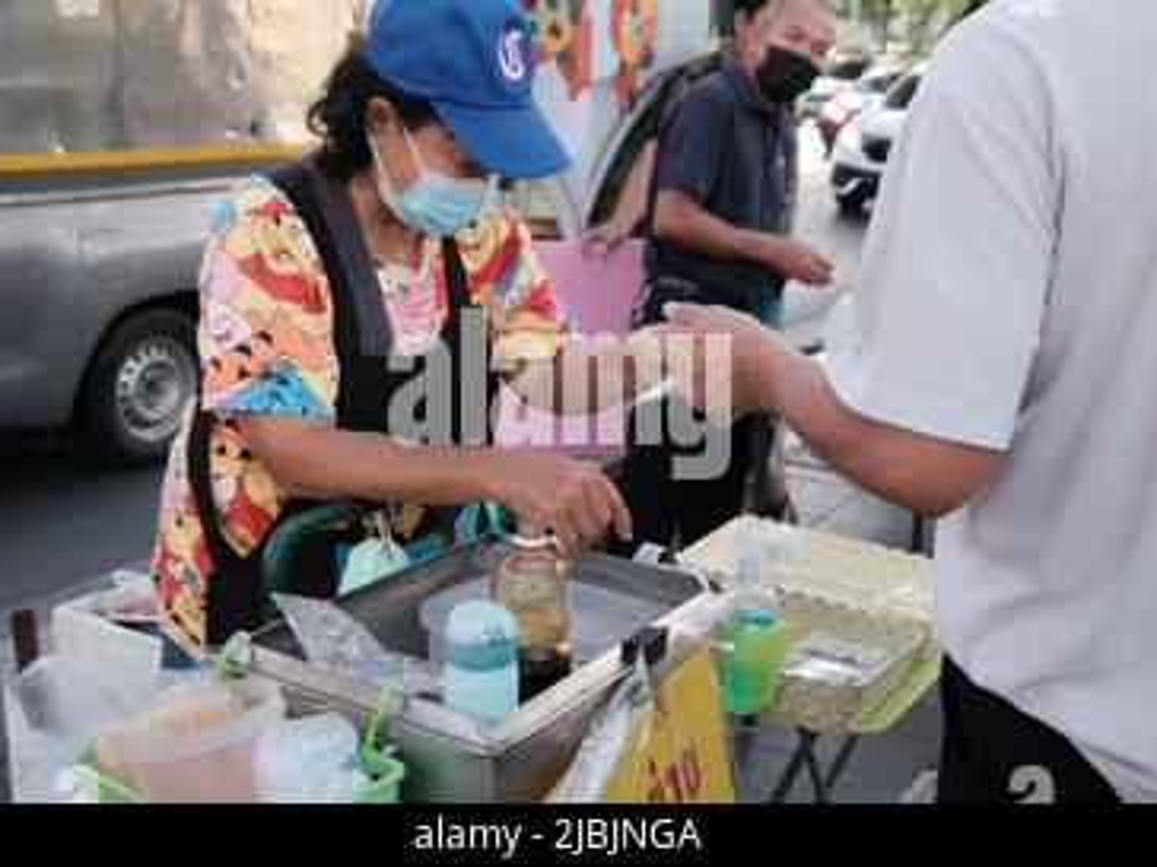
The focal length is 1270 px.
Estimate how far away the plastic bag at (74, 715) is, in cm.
170.7
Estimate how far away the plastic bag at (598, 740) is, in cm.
131.3
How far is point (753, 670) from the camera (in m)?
2.021
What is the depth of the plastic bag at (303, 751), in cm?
122.8
